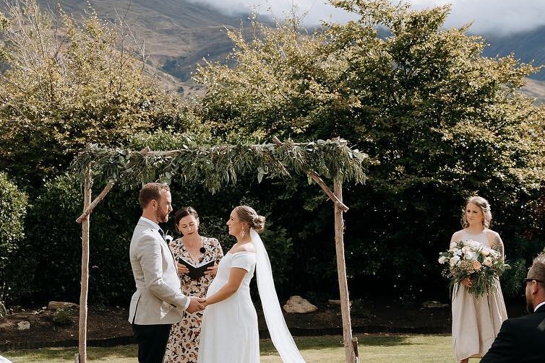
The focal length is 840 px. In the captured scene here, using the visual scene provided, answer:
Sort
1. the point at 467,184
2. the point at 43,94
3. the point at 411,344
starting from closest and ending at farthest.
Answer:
the point at 411,344 → the point at 467,184 → the point at 43,94

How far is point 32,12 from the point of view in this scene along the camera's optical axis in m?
31.4

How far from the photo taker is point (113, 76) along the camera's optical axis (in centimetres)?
2145

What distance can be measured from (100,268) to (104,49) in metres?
14.2

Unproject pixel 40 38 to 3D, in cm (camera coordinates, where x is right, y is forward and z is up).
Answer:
(-844, 2984, 522)

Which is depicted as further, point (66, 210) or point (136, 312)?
point (66, 210)

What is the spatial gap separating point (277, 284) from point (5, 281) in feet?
17.3

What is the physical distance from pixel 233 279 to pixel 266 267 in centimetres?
79

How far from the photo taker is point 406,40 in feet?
55.5

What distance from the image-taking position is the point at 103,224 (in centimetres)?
1538

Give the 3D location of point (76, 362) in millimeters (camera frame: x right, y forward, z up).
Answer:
(-2043, 8652, -1891)

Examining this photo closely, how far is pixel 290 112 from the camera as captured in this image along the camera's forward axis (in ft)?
57.2

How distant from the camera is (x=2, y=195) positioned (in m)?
15.0

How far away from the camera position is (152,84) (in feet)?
89.0

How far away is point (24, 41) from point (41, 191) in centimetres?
1528

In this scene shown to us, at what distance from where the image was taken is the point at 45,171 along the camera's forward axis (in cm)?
1745

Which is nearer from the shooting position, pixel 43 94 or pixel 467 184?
pixel 467 184

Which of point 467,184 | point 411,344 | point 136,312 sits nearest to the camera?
point 136,312

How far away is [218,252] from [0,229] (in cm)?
781

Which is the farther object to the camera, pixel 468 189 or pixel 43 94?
pixel 43 94

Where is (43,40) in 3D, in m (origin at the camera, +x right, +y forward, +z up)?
(-8.48, 30.27, 5.24)

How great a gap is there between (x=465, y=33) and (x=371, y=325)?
6.77 m

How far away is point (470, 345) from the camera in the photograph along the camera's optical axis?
9.16 meters
